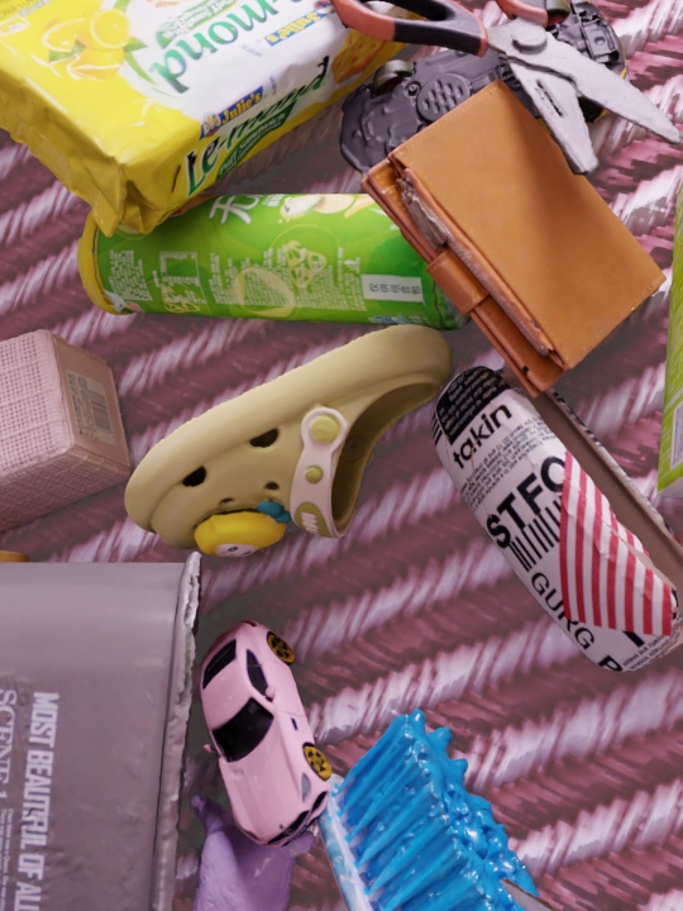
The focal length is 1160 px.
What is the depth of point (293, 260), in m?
0.593
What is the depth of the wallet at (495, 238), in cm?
55.3
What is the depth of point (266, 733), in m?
0.566
